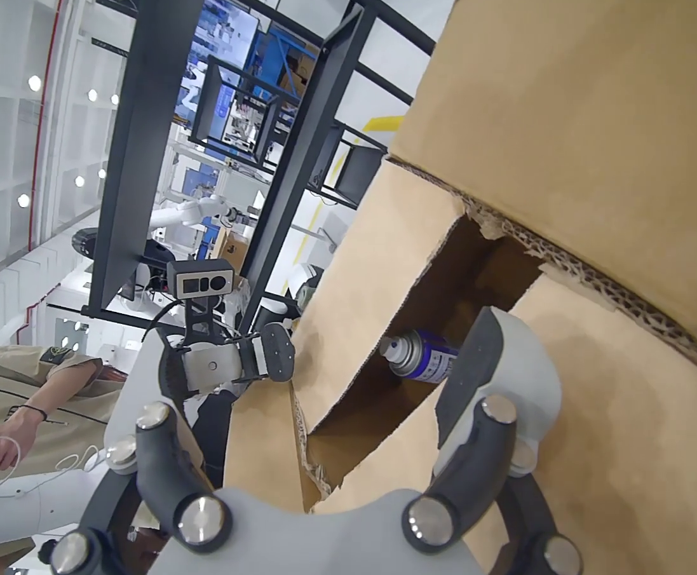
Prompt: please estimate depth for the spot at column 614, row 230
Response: Estimated at 0.103 m.

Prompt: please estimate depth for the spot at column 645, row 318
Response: Estimated at 0.092 m.

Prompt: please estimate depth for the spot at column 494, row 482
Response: Estimated at 0.065 m.

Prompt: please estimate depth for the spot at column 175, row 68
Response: Estimated at 0.662 m.

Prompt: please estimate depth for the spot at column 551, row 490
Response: Estimated at 0.099 m.

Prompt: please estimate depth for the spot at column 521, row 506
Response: Estimated at 0.075 m.

